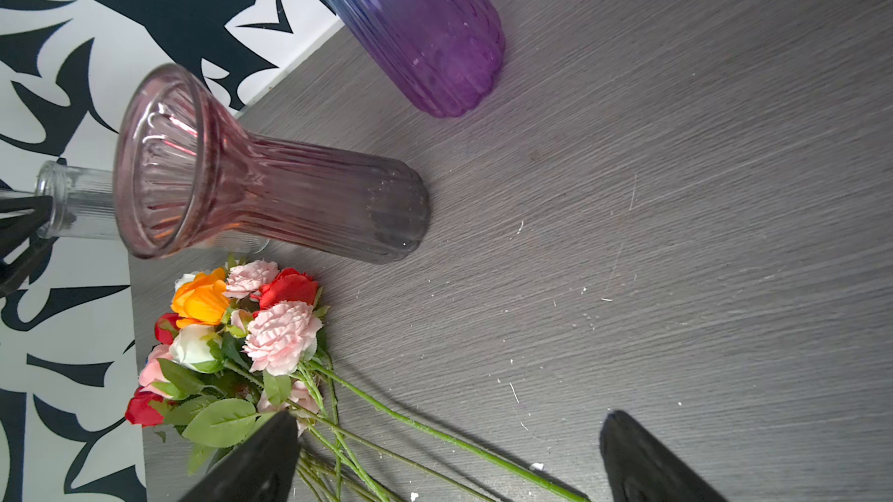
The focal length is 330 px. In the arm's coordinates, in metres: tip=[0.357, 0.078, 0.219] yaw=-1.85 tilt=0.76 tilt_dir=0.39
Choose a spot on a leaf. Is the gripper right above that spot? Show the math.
Leaf: at (222, 424)
Going straight down, the gripper lands at: (576, 327)
Error right in the image ≈ -0.357 m
Error up in the image ≈ -0.109 m
Image right, in the arm's axes = (cos(yaw), sin(yaw)) = (cos(-1.85), sin(-1.85)) = (-0.276, -0.961)
Image up, in the arm's axes = (-sin(yaw), cos(yaw)) = (0.961, -0.276)
Move = error right × image right + error up × image up = -0.357 × (-0.276, -0.961) + (-0.109) × (0.961, -0.276) = (-0.006, 0.373) m
New position = tip + move = (0.357, 0.078) + (-0.006, 0.373) = (0.351, 0.451) m
Distance to move = √((-0.006)² + 0.373²) = 0.373 m
Lined up (within 0.02 m)? 0.373 ≥ 0.02, so no
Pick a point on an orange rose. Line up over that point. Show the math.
Orange rose: at (202, 303)
Going straight down, the gripper lands at: (576, 327)
Error right in the image ≈ -0.409 m
Error up in the image ≈ 0.012 m
Image right, in the arm's axes = (cos(yaw), sin(yaw)) = (cos(-1.85), sin(-1.85)) = (-0.276, -0.961)
Image up, in the arm's axes = (-sin(yaw), cos(yaw)) = (0.961, -0.276)
Move = error right × image right + error up × image up = -0.409 × (-0.276, -0.961) + 0.012 × (0.961, -0.276) = (0.124, 0.390) m
New position = tip + move = (0.357, 0.078) + (0.124, 0.390) = (0.481, 0.468) m
Distance to move = √(0.124² + 0.390²) = 0.409 m
Lined up already (within 0.02 m)? 0.409 ≥ 0.02, so no
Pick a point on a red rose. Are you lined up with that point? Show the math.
Red rose: at (294, 287)
Going straight down, the gripper lands at: (576, 327)
Error right in the image ≈ -0.300 m
Error up in the image ≈ 0.030 m
Image right, in the arm's axes = (cos(yaw), sin(yaw)) = (cos(-1.85), sin(-1.85)) = (-0.276, -0.961)
Image up, in the arm's axes = (-sin(yaw), cos(yaw)) = (0.961, -0.276)
Move = error right × image right + error up × image up = -0.300 × (-0.276, -0.961) + 0.030 × (0.961, -0.276) = (0.112, 0.280) m
New position = tip + move = (0.357, 0.078) + (0.112, 0.280) = (0.469, 0.358) m
Distance to move = √(0.112² + 0.280²) = 0.302 m
Lined up (within 0.02 m)? 0.302 ≥ 0.02, so no
